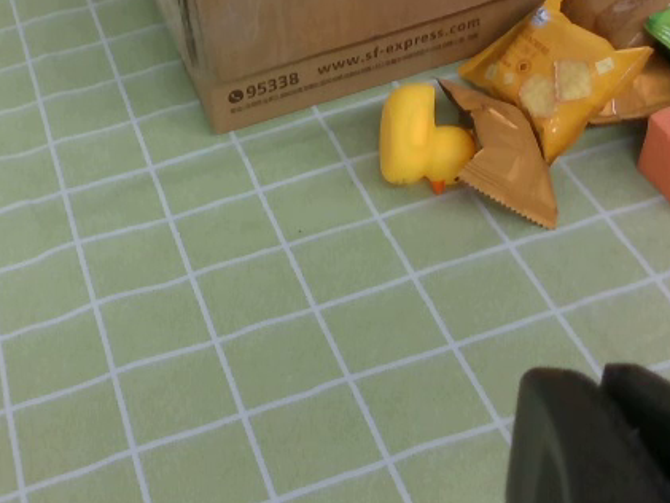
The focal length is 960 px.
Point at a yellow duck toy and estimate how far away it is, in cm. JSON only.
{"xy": [419, 148], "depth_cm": 47.3}
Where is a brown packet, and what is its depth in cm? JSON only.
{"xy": [508, 169], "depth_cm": 45.6}
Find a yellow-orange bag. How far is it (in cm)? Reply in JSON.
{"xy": [554, 69], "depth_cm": 47.8}
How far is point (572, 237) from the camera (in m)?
0.455
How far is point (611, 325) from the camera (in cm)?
42.2
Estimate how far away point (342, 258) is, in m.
0.461
